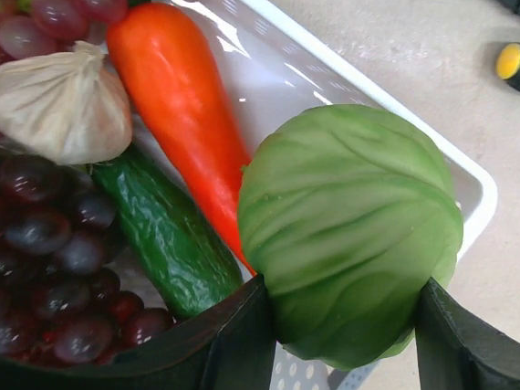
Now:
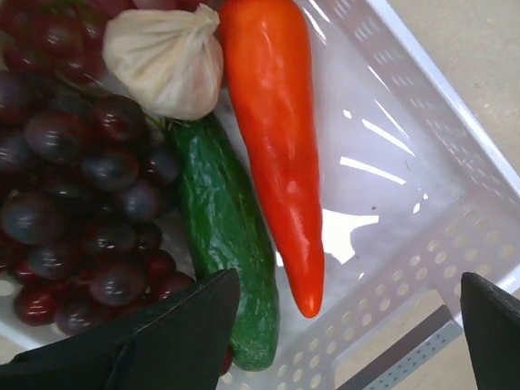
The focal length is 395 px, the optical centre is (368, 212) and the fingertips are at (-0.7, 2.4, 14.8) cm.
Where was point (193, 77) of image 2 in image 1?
[96, 118]
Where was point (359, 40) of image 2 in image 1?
[264, 36]
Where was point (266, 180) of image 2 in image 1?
[207, 196]
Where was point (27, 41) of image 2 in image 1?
out of view
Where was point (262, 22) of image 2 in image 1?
[152, 42]
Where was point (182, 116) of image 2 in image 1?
[99, 159]
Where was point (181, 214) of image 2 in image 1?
[132, 251]
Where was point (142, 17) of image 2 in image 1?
[20, 69]
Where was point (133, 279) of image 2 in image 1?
[98, 330]
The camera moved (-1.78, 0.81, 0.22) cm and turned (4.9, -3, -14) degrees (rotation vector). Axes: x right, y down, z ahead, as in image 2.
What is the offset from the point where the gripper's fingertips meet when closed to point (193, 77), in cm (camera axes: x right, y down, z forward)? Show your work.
Same point in image 1: (96, 118)
Lens distortion: small
With the camera's turn undone = (96, 118) rotated by (-4.9, 3, 14) degrees = (156, 98)
Disparity in x = 156 − 193 = -37 px
Pixels from centre = 156 − 368 = -212 px
Depth = (focal length × move right − pixels from centre × move ahead) ÷ disparity = (395 × (-1.78) − (-212) × 0.22) ÷ (-37) = (-703.1 − (-46.64)) ÷ (-37) = -656.46 ÷ (-37) = 17.7 cm
Right of the camera = (x − centre x) × depth ÷ focal length = (193 − 368) × 17.7 ÷ 395 = -7.8 cm
Down from the camera = (y − centre y) × depth ÷ focal length = (77 − 212) × 17.7 ÷ 395 = -6.0 cm
Offset = (right, down, depth) − fingertips = (-7.8, -6.0, 17.7) − (-0.7, 2.4, 14.8) = (-7.1, -8.4, 2.9) cm
Would closing now pinch that exact spot? no
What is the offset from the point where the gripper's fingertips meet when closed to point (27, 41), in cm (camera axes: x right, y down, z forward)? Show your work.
Same point in image 1: out of view, so can't triangulate
Depth ≈ 17.5 cm
Right of the camera ≈ -15.3 cm
Down from the camera ≈ -7.7 cm
Offset = (right, down, depth) − fingertips = (-15.3, -7.7, 17.5) − (-0.7, 2.4, 14.8) = (-14.6, -10.1, 2.7) cm
Would closing now pinch that exact spot? no
